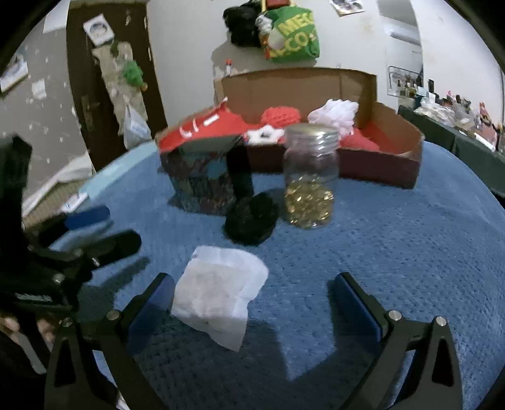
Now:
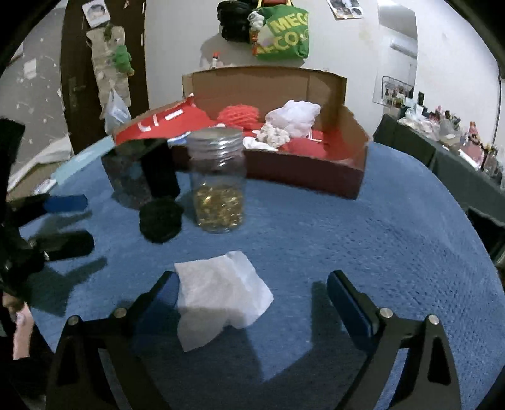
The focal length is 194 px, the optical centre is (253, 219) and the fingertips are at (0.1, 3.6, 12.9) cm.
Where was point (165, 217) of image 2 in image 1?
[264, 216]
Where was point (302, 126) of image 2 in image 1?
[347, 124]
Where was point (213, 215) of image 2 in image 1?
[308, 211]
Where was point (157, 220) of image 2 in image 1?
[255, 219]
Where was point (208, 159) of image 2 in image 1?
[305, 154]
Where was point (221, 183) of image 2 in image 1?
[316, 178]
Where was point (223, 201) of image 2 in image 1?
[318, 196]
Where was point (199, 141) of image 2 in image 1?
[296, 136]
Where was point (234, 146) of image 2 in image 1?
[333, 141]
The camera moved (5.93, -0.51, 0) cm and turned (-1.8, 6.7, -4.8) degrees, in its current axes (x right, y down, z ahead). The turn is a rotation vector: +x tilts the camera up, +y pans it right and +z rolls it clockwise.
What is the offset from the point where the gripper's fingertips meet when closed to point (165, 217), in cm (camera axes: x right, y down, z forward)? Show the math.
Match in image 1: (264, 216)
Lens distortion: too large to triangulate
Depth by eye ≈ 13.7 cm
Right of the camera ≈ -6.7 cm
Down from the camera ≈ -0.1 cm
From the fingertips = (right, down, depth) − fingertips = (-6.7, -0.1, 13.7) − (0.1, 3.6, 12.9) = (-6.8, -3.7, 0.8) cm
If I closed now, would that point be between the fingertips? no
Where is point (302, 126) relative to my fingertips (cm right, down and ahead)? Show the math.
Match in image 1: (347, 124)
Lens distortion: too large to triangulate
Depth by eye ≈ 29.2 cm
Right of the camera ≈ 8.4 cm
Down from the camera ≈ -15.5 cm
From the fingertips = (right, down, depth) − fingertips = (8.4, -15.5, 29.2) − (0.1, 3.6, 12.9) = (8.3, -19.1, 16.3) cm
If I closed now, would that point be between the fingertips? no
